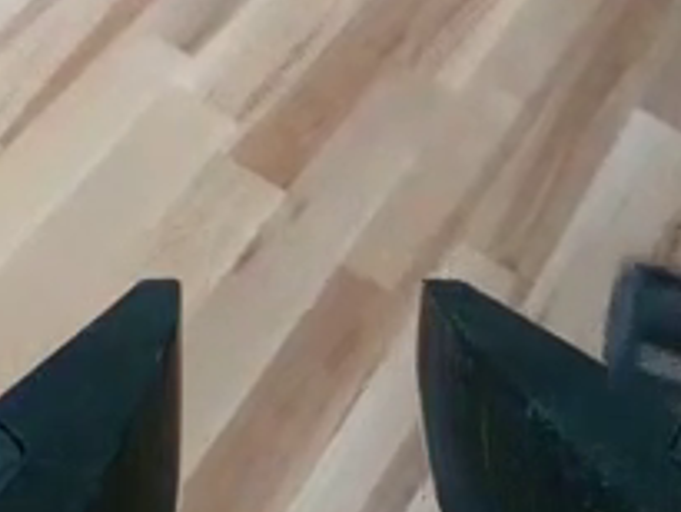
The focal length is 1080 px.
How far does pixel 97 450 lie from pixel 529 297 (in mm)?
515

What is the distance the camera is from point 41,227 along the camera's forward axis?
53.4 cm

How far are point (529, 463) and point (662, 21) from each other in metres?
0.652

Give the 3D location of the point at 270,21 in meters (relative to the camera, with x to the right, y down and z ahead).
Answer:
(-0.042, -0.139, 0.625)

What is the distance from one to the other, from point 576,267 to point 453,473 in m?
0.501

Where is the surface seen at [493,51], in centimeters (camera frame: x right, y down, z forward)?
(9.0, -12.3, 64.8)

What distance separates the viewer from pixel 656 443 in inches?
3.01

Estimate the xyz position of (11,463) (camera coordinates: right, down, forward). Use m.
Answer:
(-0.021, 0.013, 0.067)

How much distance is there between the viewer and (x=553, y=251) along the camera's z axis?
58.8 cm

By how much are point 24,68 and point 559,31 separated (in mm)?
322

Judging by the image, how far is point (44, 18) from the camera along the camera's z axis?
1.951 feet

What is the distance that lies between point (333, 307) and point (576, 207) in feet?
0.500

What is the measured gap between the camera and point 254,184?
1.872 feet

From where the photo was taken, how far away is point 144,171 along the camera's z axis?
1.843ft

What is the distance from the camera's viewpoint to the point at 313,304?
0.545m

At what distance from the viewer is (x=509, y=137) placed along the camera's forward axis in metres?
0.618

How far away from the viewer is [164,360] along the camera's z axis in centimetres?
8.7

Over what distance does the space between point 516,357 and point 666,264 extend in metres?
0.533
